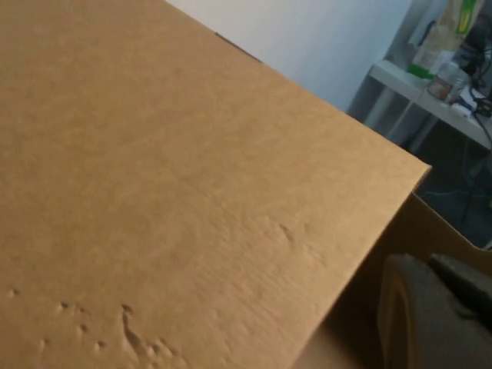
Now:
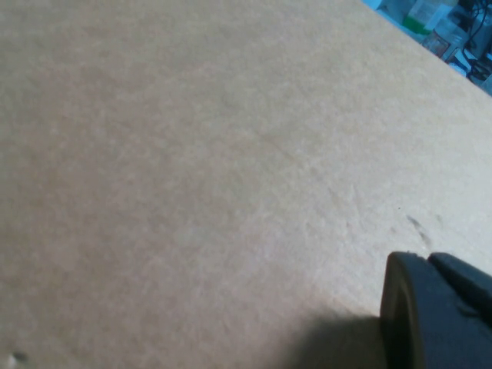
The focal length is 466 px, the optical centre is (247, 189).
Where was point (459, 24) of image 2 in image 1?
[464, 67]
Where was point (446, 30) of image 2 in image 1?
[448, 74]
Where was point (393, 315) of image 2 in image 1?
on the gripper
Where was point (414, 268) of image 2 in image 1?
on the gripper
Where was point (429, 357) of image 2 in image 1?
on the gripper
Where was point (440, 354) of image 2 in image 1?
on the gripper
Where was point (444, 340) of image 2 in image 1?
on the gripper
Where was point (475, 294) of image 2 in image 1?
on the gripper
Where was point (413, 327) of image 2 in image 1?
on the gripper
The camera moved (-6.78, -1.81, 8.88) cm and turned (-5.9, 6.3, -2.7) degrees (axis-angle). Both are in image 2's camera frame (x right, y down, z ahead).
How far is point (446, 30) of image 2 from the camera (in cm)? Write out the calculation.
In image 1: (448, 74)
Lens distortion: small
Corrected for the turn = (448, 74) rotated by (5.9, -6.3, 2.7) degrees = (401, 36)
Parallax in x = 401 - 446 = -45 px
Pixels from centre = 401 - 247 = 154 px
Depth = (focal length * move right - pixels from centre * move ahead) / parallax = (466 * (-6.78) - 154 * 8.88) / (-45) = (-3159.48 - 1367.52) / (-45) = -4527 / (-45) = 100.6 cm
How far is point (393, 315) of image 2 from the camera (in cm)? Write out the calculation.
In image 1: it moves with the camera, so can't triangulate
Depth ≈ 10.7 cm
